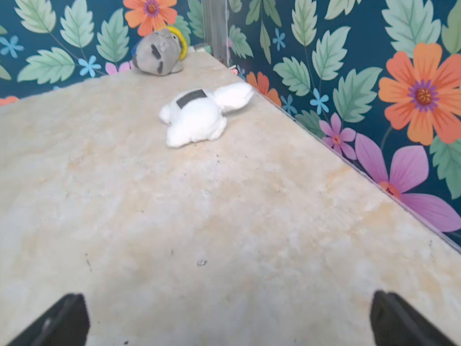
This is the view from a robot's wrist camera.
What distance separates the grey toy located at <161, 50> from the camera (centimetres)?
44.4
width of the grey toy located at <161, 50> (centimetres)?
7.4
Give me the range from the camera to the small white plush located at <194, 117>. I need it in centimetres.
32.7
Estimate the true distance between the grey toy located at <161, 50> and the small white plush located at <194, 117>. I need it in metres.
0.164
